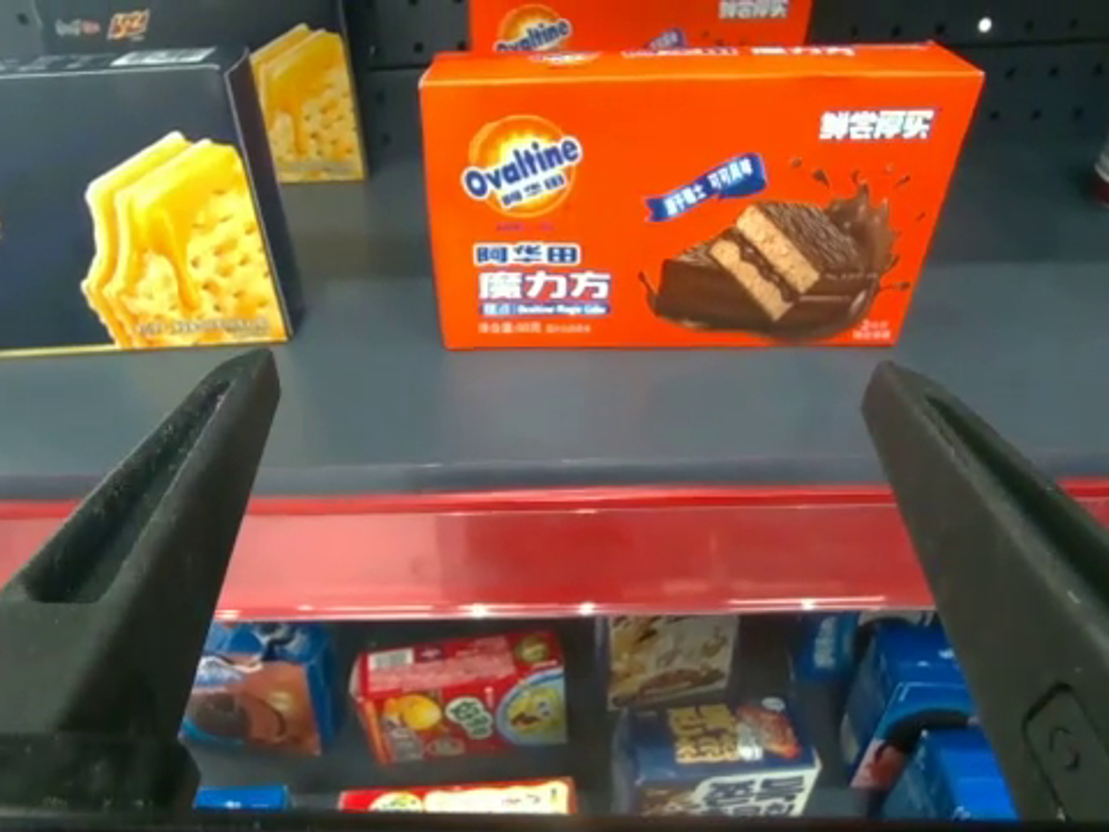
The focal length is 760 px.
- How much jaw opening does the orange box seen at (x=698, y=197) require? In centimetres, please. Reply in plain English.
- The true width of the orange box seen at (x=698, y=197) is 10.2 centimetres.
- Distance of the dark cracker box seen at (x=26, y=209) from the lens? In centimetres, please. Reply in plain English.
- The dark cracker box seen at (x=26, y=209) lies at roughly 26.0 centimetres from the camera.
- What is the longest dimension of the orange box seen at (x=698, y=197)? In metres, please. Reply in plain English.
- The real-world length of the orange box seen at (x=698, y=197) comes to approximately 0.172 metres.
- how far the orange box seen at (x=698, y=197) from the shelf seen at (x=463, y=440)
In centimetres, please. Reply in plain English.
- Going straight from the orange box seen at (x=698, y=197) to the shelf seen at (x=463, y=440) covers 11.4 centimetres.
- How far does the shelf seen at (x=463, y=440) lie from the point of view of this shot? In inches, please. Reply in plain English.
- Seen from the camera, the shelf seen at (x=463, y=440) lies at a depth of 9.8 inches.
